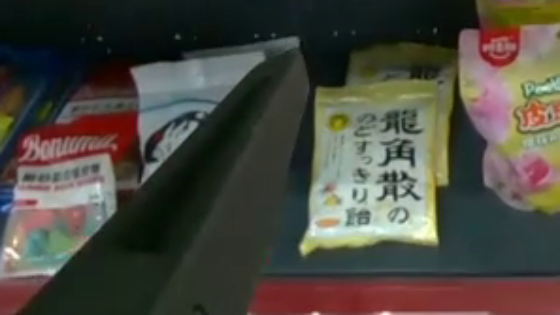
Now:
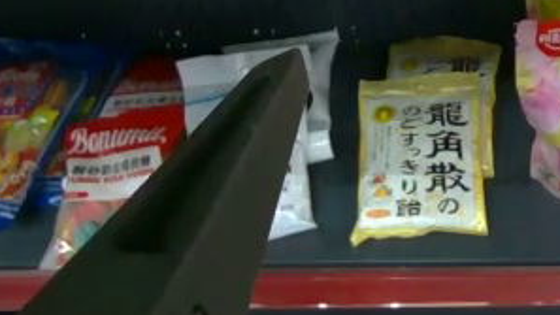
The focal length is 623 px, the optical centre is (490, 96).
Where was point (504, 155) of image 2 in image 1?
[459, 163]
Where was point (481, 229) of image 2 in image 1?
[432, 238]
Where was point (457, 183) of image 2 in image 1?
[408, 192]
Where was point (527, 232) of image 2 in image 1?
[478, 242]
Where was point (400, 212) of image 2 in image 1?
[349, 221]
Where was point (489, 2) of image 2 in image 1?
[443, 9]
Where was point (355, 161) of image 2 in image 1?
[309, 169]
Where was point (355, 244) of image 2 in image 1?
[304, 253]
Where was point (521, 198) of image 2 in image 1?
[474, 208]
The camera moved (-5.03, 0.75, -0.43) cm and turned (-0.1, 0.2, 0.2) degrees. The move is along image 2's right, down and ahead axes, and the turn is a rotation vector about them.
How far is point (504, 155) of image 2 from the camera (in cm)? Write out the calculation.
Match in image 1: (459, 163)
Lens distortion: small
Without the rotation = (459, 163) rotated by (0.1, -0.2, -0.2) degrees = (457, 162)
Shift in x = 457 − 504 = -47 px
Pixels from centre = 457 − 490 = -33 px
Depth = (focal length × move right − pixels from centre × move ahead) ÷ shift = (623 × (-5.03) − (-33) × (-0.43)) ÷ (-47) = (-3133.69 − 14.19) ÷ (-47) = -3147.88 ÷ (-47) = 67.0 cm
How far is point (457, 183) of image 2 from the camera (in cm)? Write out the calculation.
Match in image 1: (408, 192)
Lens distortion: small
Without the rotation = (408, 192) rotated by (0.1, -0.2, -0.2) degrees = (406, 191)
Shift in x = 406 − 457 = -51 px
Pixels from centre = 406 − 490 = -84 px
Depth = (focal length × move right − pixels from centre × move ahead) ÷ shift = (623 × (-5.03) − (-84) × (-0.43)) ÷ (-51) = (-3133.69 − 36.12) ÷ (-51) = -3169.81 ÷ (-51) = 62.2 cm
